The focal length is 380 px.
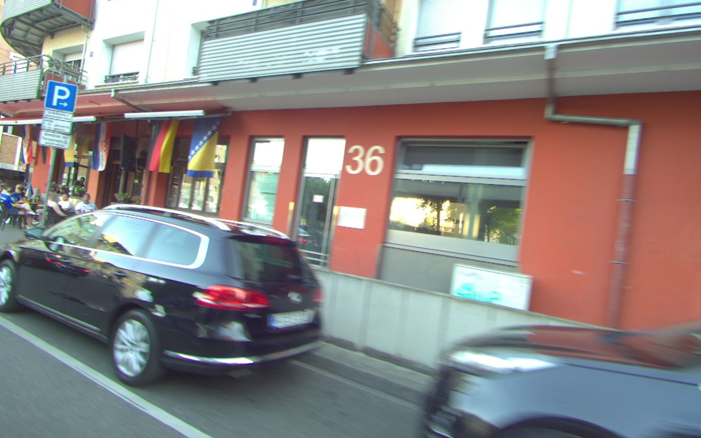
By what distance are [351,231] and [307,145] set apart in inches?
90.4

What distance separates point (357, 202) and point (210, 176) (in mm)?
4452

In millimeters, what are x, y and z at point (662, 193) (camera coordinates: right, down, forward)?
(4367, -342, 5398)

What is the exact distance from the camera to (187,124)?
1039 centimetres

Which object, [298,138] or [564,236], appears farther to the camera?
[298,138]

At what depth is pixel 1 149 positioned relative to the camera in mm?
31718

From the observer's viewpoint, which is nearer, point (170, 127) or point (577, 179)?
point (577, 179)

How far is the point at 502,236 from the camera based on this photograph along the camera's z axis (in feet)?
21.3

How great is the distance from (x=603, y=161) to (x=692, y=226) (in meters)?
1.37

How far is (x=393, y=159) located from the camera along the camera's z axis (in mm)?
7434

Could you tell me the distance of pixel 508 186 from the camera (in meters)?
6.54

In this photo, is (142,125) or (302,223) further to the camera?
(142,125)

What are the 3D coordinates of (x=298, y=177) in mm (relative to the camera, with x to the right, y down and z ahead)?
(-1169, -882, 8498)

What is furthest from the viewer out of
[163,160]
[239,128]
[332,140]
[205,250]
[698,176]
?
[163,160]

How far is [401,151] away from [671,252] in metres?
4.54

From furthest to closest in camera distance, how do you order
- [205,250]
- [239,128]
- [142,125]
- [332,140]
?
[142,125] > [239,128] > [332,140] > [205,250]

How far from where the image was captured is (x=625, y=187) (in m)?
5.62

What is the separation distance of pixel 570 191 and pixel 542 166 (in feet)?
1.83

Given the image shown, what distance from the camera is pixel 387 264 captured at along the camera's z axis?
7386 millimetres

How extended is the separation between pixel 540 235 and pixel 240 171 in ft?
22.0

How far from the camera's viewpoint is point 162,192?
11.1m

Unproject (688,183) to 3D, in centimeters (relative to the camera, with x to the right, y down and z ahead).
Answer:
(463, -47, 528)

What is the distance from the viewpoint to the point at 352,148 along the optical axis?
7.83 m
